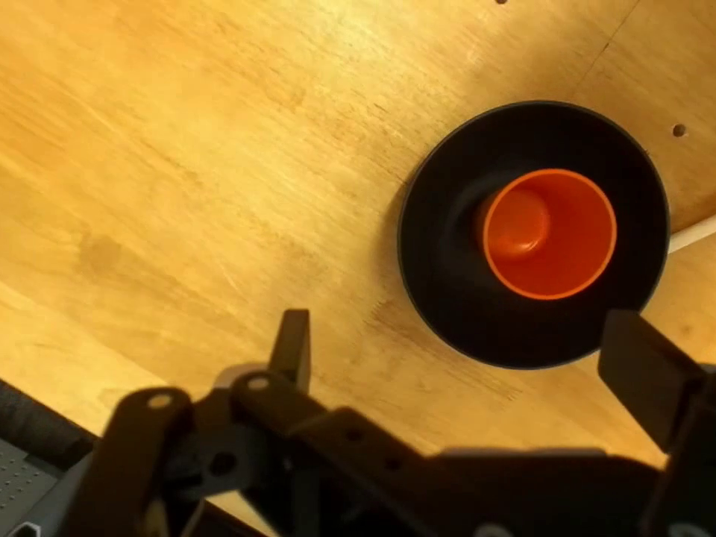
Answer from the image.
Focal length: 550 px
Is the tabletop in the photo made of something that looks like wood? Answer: Yes, the tabletop looks like wood.
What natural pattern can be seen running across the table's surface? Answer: Wood grain
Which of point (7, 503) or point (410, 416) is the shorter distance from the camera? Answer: point (410, 416)
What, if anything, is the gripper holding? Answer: Nothing
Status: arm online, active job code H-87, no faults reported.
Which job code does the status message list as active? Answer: The active job code is H-87.
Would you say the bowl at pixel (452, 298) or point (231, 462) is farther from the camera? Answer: the bowl at pixel (452, 298)
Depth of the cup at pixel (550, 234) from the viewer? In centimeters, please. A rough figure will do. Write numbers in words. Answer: forty centimetres
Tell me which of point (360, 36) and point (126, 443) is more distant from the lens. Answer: point (360, 36)
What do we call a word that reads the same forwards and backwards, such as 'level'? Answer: A word that reads the same in both directions is called a palindrome.
